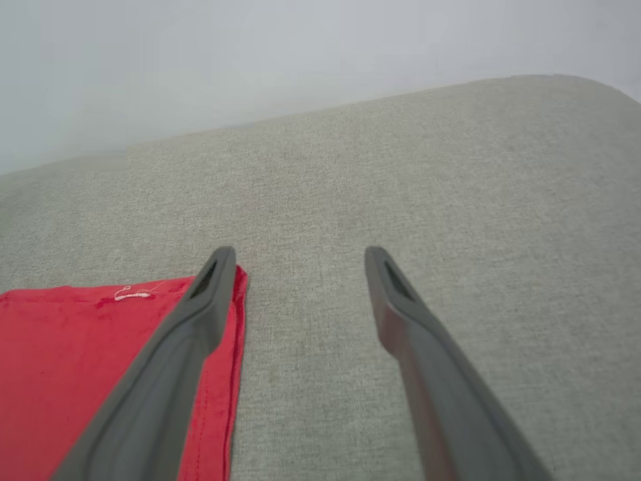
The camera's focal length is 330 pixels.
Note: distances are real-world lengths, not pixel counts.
The spot at (x=578, y=398) and the spot at (x=94, y=145) are 687 millimetres apart.
Between the spot at (x=33, y=57) and the spot at (x=65, y=144), the object deeper in the scene is the spot at (x=65, y=144).
Of the two, the spot at (x=492, y=129) and the pale wall at (x=203, y=53), the farther is the pale wall at (x=203, y=53).
The distance from the camera to the spot at (x=578, y=398) comes out to 153 millimetres.
Behind the spot at (x=248, y=436), at a greater camera distance, sits the spot at (x=33, y=290), by 68 millimetres.
The distance from the camera to the spot at (x=94, y=145) comes out to 539 millimetres.
distance from the spot at (x=248, y=436) to the spot at (x=33, y=290) is roughly 199 millimetres
